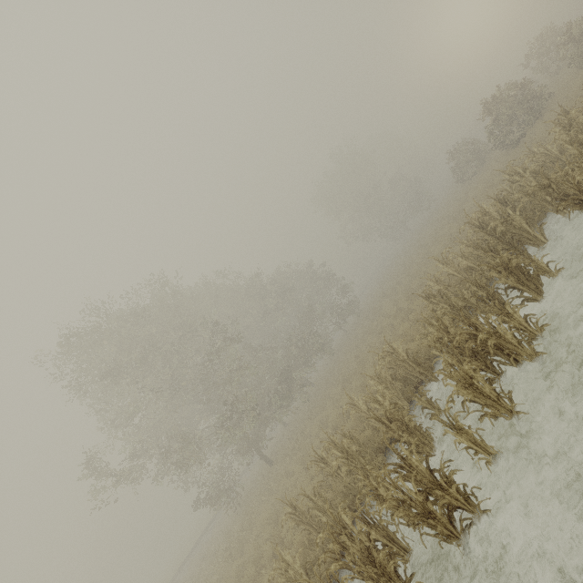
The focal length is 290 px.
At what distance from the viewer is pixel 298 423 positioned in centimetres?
2361

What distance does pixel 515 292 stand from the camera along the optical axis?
28.2ft

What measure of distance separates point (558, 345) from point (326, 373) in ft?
77.1

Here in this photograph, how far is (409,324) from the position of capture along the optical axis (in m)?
13.9

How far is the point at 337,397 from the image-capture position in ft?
59.1

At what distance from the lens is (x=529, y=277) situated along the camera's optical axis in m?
7.32

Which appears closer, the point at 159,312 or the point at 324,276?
the point at 159,312

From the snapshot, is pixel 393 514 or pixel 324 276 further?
pixel 324 276

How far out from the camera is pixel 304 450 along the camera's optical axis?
51.8 feet

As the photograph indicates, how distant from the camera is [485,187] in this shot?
61.7 feet

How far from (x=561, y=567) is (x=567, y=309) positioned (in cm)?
496

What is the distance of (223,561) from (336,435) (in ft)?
31.2

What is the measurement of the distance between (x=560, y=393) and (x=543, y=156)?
9.13 m

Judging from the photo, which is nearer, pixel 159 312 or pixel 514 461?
pixel 514 461

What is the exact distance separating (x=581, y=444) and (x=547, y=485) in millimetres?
839

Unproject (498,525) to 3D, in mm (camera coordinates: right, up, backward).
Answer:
(3435, -3873, -4832)

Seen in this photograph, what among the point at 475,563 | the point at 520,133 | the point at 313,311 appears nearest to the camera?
the point at 475,563

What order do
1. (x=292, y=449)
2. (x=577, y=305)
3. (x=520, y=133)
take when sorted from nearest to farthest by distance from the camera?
(x=577, y=305)
(x=292, y=449)
(x=520, y=133)

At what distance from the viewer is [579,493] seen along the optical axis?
13.7 ft

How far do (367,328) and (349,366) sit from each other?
221 inches

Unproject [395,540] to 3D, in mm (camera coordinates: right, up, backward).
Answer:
(1983, -4738, -5543)
